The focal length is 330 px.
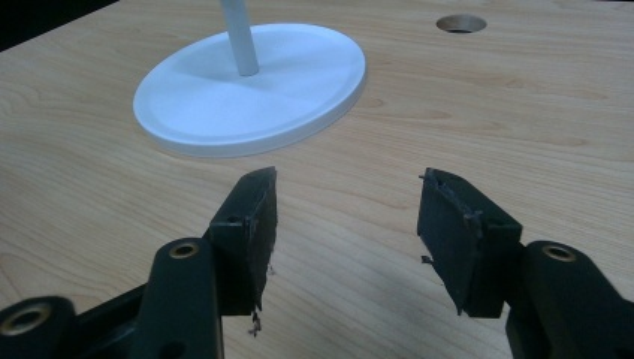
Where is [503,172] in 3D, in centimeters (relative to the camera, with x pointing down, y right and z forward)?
(-0.4, 11.2, 19.5)

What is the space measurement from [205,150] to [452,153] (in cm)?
16.9

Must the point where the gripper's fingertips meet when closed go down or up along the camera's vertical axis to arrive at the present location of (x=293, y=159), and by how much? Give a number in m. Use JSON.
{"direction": "up", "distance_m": 0.020}

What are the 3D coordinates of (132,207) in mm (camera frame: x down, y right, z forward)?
(18, -120, 210)

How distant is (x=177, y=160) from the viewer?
0.238 metres

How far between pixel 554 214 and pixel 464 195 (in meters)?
0.126

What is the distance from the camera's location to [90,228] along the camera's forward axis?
20.2 cm

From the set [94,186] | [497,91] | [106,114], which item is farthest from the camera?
[106,114]

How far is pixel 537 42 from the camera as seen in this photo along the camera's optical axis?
0.297 m

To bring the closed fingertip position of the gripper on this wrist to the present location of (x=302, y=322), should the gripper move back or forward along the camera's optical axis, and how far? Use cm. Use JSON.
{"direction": "forward", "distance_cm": 3.5}

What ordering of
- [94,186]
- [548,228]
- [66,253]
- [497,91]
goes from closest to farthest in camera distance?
[548,228]
[66,253]
[94,186]
[497,91]

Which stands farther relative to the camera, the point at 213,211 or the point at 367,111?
the point at 367,111

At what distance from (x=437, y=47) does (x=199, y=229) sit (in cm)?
27.1

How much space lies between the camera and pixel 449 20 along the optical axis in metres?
0.353

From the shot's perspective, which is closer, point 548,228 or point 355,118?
point 548,228

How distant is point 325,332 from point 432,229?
0.080 m

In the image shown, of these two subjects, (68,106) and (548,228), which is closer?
(548,228)

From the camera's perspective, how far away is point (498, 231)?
0.069 m

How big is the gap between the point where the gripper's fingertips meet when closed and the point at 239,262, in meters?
0.049

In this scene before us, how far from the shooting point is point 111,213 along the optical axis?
20.8 centimetres

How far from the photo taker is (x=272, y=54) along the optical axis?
317 millimetres

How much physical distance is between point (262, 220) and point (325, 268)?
9.2 centimetres

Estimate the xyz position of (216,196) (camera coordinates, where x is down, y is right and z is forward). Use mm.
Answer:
(11, -64, 208)

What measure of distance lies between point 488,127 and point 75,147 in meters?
0.320

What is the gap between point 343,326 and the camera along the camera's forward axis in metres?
0.144

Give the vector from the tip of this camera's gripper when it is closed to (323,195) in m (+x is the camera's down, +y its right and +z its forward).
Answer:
(0.003, -0.004, 0.086)

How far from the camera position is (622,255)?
0.152 meters
